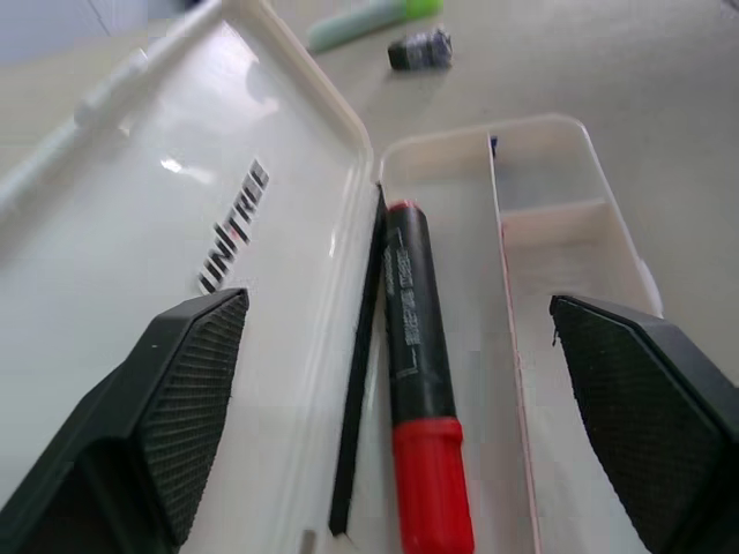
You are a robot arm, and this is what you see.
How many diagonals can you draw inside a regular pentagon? A regular pentagon has five diagonals.
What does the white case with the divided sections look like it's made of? It looks like it's made of plastic.
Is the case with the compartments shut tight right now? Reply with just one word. No
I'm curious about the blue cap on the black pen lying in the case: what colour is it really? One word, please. Red
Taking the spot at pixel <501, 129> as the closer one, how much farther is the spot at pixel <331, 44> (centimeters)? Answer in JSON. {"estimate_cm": 16.0}
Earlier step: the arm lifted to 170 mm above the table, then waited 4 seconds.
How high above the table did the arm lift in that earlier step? 170 mm
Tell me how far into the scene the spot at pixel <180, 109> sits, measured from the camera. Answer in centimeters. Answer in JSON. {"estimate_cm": 12.6}
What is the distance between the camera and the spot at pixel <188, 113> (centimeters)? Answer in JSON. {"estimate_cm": 12.8}
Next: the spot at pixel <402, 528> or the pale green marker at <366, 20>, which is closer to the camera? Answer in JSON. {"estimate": "spot at pixel <402, 528>"}
